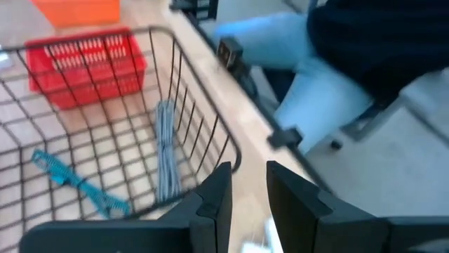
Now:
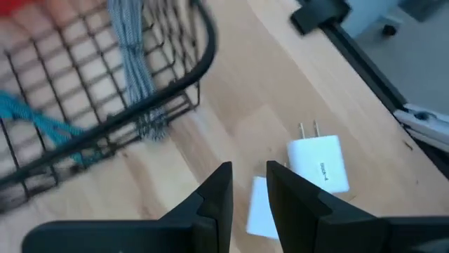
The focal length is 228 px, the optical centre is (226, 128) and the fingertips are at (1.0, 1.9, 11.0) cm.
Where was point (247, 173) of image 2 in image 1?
[238, 239]
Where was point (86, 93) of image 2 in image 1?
[122, 170]
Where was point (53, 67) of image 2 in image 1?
[101, 148]
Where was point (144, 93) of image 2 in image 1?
[171, 175]
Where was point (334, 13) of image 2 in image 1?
[293, 140]
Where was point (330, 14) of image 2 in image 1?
[291, 140]
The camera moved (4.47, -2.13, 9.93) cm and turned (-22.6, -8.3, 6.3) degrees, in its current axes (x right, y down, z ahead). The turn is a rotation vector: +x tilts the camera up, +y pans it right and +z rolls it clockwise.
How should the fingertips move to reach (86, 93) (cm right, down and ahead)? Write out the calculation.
Match in image 1: (122, 170)
Lens distortion: small
Without the rotation = (122, 170) rotated by (22.6, 8.3, -6.3) degrees = (160, 88)
Shift in x = 160 - 86 = 74 px
Pixels from centre = 160 - 226 = -66 px
Depth = (focal length · move right - pixels from centre · move ahead) / shift = (228 · 4.47 - (-66) · 9.93) / 74 = (1019.16 - (-655.38)) / 74 = 1674.54 / 74 = 22.6 cm
Right of the camera ≈ -14.0 cm
Down from the camera ≈ -3.6 cm
Offset = (right, down, depth) - fingertips = (-14.0, -3.6, 22.6) - (1.0, 1.9, 11.0) = (-15.0, -5.5, 11.6) cm
Between the fingers? no
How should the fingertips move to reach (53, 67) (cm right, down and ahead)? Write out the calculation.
Match in image 1: (101, 148)
Lens distortion: small
Without the rotation = (101, 148) rotated by (22.6, 8.3, -6.3) degrees = (136, 69)
Shift in x = 136 - 53 = 83 px
Pixels from centre = 136 - 226 = -90 px
Depth = (focal length · move right - pixels from centre · move ahead) / shift = (228 · 4.47 - (-90) · 9.93) / 83 = (1019.16 - (-893.7)) / 83 = 1912.86 / 83 = 23.0 cm
Right of the camera ≈ -17.7 cm
Down from the camera ≈ -6.3 cm
Offset = (right, down, depth) - fingertips = (-17.7, -6.3, 23.0) - (1.0, 1.9, 11.0) = (-18.7, -8.2, 12.0) cm
Between the fingers? no
